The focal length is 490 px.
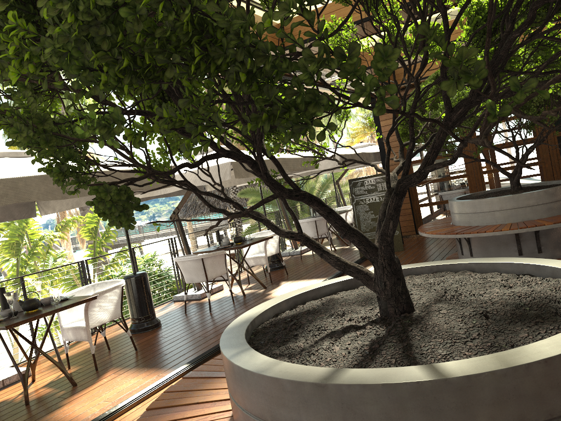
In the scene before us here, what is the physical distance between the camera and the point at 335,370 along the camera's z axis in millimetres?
1455

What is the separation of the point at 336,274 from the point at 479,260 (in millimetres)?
4767

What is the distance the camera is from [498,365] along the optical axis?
128 centimetres

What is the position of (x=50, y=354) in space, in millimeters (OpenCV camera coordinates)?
(-2744, 1834, 5799)

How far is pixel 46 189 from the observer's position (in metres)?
3.71

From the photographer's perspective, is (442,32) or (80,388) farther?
(80,388)

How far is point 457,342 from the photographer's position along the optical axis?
1.55 metres

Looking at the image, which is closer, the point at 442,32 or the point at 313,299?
the point at 313,299

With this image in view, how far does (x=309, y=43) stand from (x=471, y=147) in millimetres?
5187

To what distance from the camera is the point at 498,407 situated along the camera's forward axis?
126 cm

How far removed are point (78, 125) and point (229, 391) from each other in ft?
4.37

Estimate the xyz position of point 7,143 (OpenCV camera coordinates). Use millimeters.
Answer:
(-740, -156, 1319)

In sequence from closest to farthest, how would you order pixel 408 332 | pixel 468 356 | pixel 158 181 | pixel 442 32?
pixel 468 356
pixel 408 332
pixel 158 181
pixel 442 32

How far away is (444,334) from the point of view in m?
1.62

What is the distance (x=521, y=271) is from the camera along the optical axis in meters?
2.36

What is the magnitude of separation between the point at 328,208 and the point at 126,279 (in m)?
4.77

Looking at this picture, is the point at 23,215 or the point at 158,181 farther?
the point at 23,215

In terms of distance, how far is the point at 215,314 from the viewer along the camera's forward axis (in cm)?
629

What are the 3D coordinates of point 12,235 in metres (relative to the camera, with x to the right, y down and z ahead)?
(-5.77, 0.75, 10.47)

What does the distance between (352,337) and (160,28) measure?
4.37 feet

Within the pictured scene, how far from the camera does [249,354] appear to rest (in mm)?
1753

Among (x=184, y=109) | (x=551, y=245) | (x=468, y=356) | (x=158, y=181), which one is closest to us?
(x=184, y=109)

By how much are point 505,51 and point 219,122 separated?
91 cm
